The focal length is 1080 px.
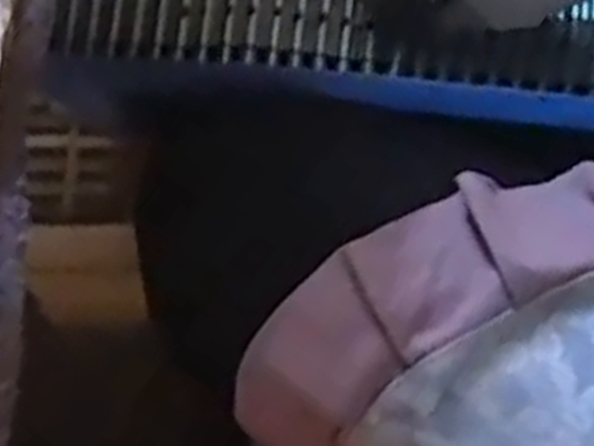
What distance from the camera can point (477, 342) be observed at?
0.431 meters

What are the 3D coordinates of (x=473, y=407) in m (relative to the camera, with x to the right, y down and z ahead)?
(0.070, 0.073, 0.434)

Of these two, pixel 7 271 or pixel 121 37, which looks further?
pixel 121 37

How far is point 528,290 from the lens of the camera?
0.415m

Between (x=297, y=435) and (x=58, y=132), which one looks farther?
(x=58, y=132)

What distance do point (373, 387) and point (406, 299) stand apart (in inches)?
1.56

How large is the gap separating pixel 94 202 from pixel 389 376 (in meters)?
0.284

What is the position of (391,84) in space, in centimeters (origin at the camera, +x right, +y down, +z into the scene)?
(4.3, -6.4, 50.7)

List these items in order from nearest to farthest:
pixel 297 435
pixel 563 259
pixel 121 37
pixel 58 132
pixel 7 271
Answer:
pixel 7 271
pixel 563 259
pixel 297 435
pixel 121 37
pixel 58 132

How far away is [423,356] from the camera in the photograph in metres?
0.434

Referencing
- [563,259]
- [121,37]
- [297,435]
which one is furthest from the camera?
[121,37]

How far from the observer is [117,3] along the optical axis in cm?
57.5

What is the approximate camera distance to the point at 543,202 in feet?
1.451

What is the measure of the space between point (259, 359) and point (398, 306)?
64 millimetres

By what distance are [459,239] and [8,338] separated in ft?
0.638

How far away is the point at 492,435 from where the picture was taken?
43.0 cm

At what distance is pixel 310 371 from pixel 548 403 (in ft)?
0.314

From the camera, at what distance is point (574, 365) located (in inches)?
16.71

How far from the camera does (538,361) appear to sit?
16.83 inches

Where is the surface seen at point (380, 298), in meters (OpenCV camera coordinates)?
(0.033, 0.030, 0.437)

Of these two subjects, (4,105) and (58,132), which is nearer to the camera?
(4,105)

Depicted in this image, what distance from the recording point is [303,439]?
507 mm

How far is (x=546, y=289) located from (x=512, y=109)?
0.111m
